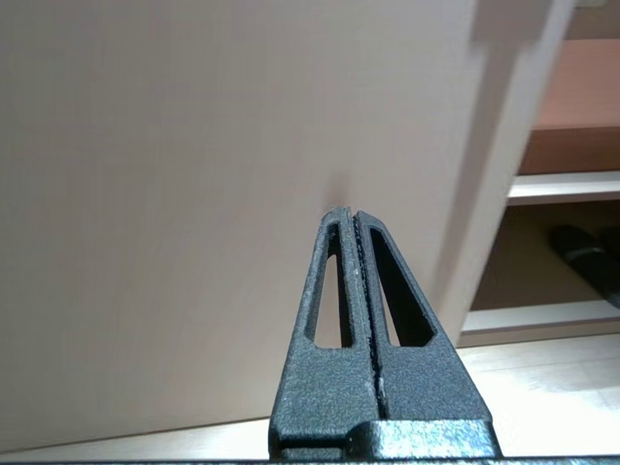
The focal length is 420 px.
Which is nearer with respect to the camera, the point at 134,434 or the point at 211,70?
the point at 211,70

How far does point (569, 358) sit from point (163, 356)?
0.854 m

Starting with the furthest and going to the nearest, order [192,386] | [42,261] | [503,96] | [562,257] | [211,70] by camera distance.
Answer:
[562,257]
[192,386]
[42,261]
[503,96]
[211,70]

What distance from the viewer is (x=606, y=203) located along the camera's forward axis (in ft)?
3.901

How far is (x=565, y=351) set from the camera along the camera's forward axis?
931 mm

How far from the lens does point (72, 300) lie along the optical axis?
557 millimetres

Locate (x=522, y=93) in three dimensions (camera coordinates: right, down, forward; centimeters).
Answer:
(22.9, -15.0, 45.0)

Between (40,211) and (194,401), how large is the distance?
0.443 metres

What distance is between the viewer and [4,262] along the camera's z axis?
505 millimetres

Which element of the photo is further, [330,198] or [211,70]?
[330,198]

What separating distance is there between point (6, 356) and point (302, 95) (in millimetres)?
575

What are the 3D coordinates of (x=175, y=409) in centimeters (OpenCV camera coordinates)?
(-24.7, 32.3, 76.0)

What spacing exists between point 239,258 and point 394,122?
0.839ft

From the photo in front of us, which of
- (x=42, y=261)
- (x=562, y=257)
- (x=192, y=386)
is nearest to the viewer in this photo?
(x=42, y=261)

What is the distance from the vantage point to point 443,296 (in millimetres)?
649

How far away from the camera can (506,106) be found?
457 millimetres

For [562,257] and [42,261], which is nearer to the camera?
[42,261]

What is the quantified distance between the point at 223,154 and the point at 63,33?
0.172m

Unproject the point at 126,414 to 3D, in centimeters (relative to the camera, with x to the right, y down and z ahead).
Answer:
(-33.1, 32.9, 75.0)

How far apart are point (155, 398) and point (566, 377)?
83.7 centimetres

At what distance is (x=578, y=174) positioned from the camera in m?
0.702

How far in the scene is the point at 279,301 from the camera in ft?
1.998

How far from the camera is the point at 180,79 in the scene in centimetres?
39.6
